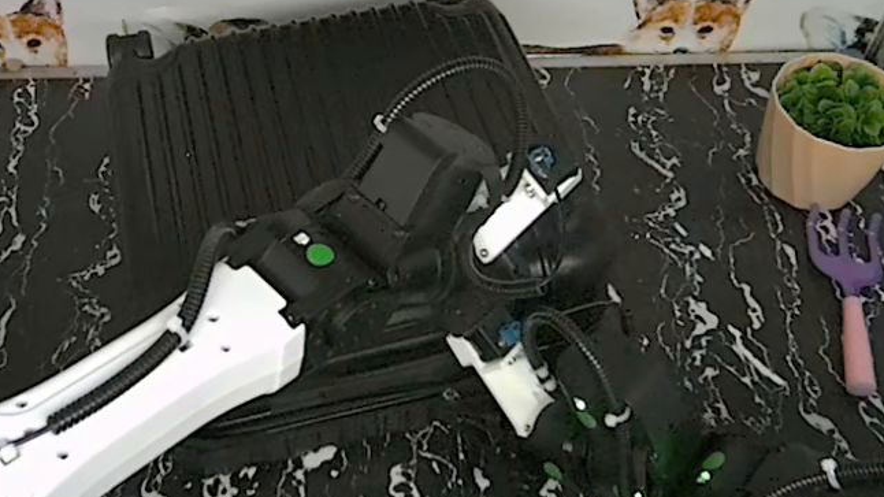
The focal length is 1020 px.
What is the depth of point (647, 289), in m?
1.040
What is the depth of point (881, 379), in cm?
95.5
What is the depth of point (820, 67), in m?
1.071
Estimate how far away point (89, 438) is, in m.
0.467
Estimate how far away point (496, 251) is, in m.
0.689
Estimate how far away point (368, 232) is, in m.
0.597
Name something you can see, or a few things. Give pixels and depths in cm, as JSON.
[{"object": "peach plastic flower pot", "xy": [832, 118], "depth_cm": 103.7}, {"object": "green artificial succulent plant", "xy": [834, 99], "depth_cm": 104.9}, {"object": "purple pink garden fork", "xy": [849, 263], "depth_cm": 106.6}]
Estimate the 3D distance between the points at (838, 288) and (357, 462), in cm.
51.8
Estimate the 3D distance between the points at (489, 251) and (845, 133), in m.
0.538
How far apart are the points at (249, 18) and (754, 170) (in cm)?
61.6
